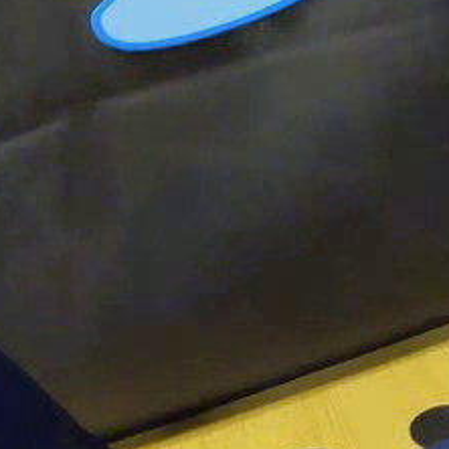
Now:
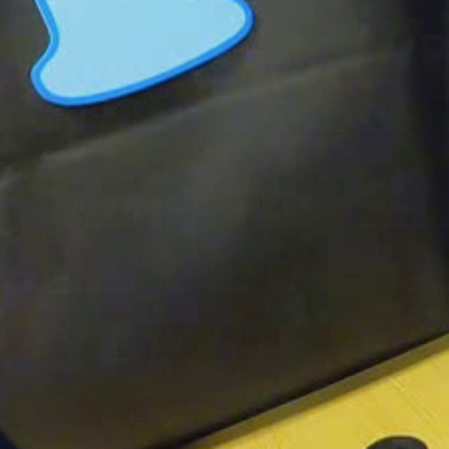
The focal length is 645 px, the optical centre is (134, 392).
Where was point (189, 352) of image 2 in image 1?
[241, 309]
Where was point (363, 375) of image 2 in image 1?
[415, 340]
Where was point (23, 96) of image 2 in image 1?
[80, 40]
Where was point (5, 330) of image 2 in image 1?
[53, 279]
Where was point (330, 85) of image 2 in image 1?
[397, 44]
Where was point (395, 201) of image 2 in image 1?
out of view
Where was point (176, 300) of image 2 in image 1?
[231, 255]
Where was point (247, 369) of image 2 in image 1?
[299, 329]
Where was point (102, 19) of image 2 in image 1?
out of view
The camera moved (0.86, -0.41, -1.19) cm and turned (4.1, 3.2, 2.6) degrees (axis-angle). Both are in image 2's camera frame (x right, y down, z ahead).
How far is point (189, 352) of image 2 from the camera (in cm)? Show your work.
In image 1: (241, 309)
Lens distortion: too large to triangulate
Depth ~ 48.6 cm
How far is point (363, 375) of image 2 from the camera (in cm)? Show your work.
In image 1: (415, 340)
Lens distortion: too large to triangulate
Depth ~ 53.9 cm
